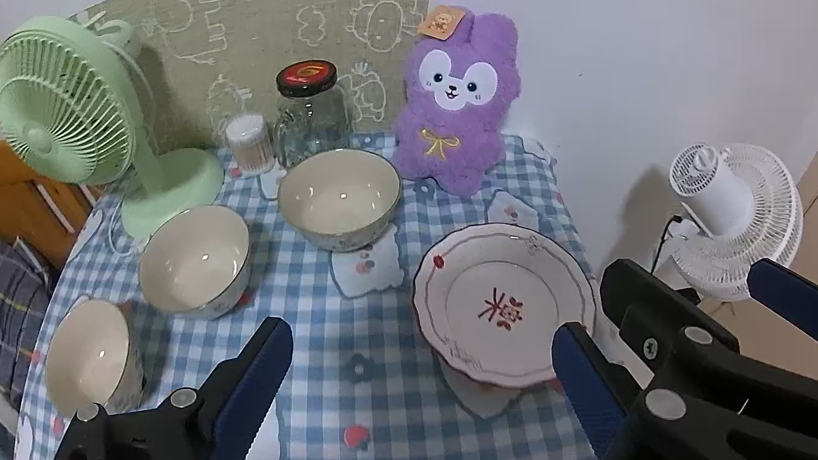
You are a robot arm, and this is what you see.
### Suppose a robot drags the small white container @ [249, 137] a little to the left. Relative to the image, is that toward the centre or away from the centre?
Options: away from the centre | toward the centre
away from the centre

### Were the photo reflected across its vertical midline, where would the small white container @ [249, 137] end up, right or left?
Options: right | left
right

